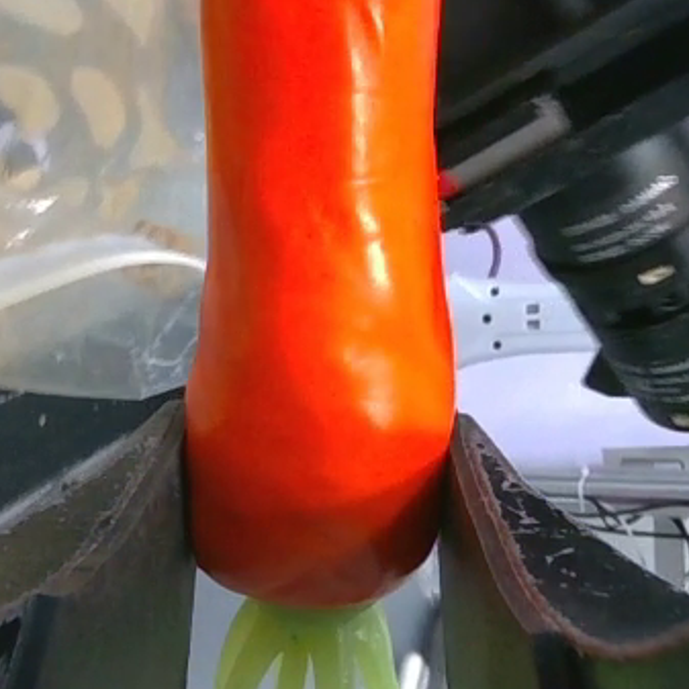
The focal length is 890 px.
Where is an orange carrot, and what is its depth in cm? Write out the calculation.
Position in the image: (322, 360)
Endpoints: (209, 216), (438, 216)
Size in the image = 438 - 209 = 229 px
Actual size ~ 2.9 cm
Distance = focal length * actual size / size in the image = 890 * 2.9 / 229 = 11.3 cm
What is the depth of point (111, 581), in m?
0.079
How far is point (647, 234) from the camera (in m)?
0.225
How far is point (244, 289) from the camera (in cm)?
10.7
